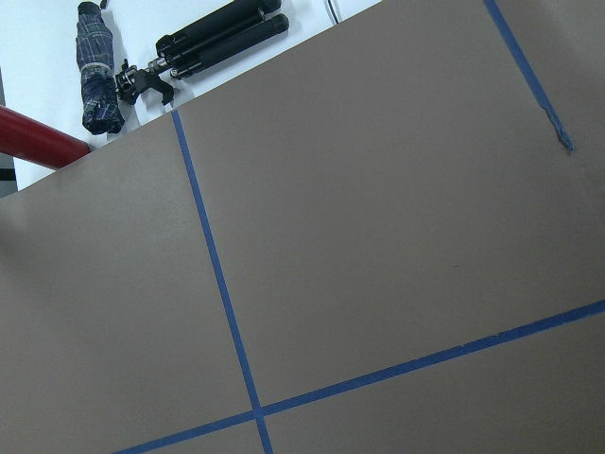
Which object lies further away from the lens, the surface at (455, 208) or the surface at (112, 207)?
It's the surface at (112, 207).
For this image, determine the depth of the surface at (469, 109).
I'd say 47.1 cm.
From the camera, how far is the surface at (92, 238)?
The surface at (92, 238) sits about 59.9 cm away.
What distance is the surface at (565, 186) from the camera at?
The surface at (565, 186) sits about 43.1 cm away.
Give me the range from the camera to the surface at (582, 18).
About 44.9 cm.
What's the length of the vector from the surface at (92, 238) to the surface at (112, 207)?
My estimate is 5.1 cm.
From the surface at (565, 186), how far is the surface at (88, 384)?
I'd say 60.3 cm.
